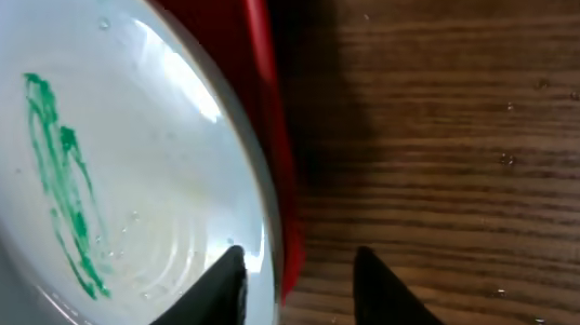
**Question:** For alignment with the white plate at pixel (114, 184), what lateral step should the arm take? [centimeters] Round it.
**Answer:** left: 7

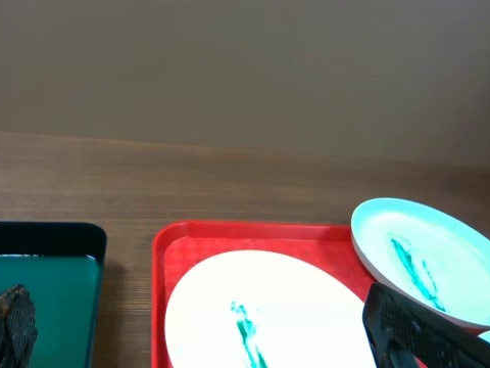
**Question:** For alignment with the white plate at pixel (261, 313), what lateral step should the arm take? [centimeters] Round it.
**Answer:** right: 6

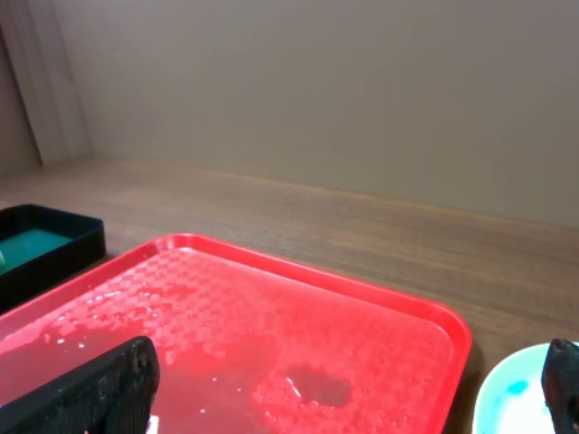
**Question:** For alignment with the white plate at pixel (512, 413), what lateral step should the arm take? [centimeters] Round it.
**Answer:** right: 11

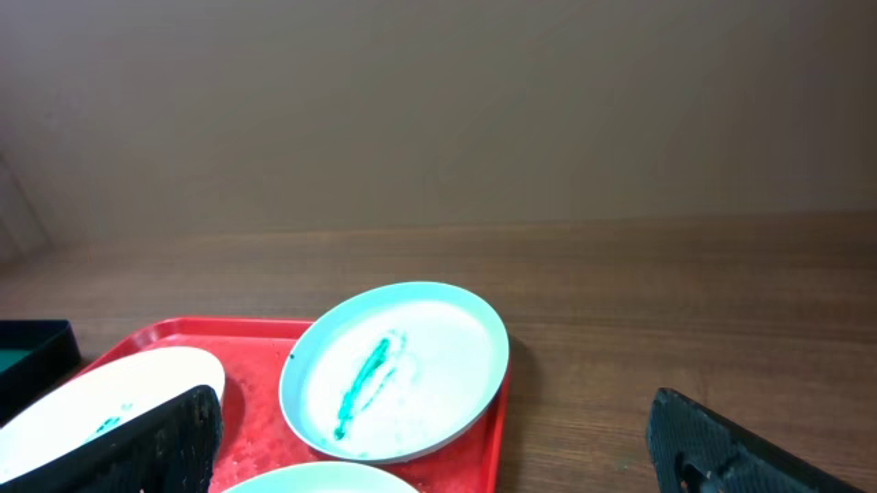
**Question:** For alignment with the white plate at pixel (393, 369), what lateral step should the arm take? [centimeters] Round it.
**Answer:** left: 3

